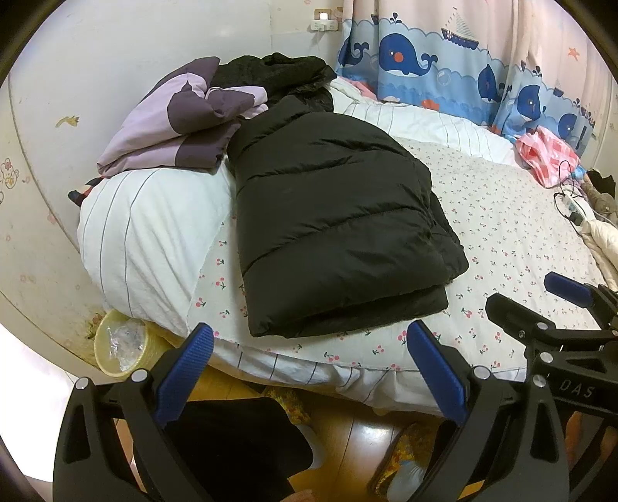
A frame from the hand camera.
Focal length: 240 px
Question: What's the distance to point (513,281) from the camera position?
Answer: 321 millimetres

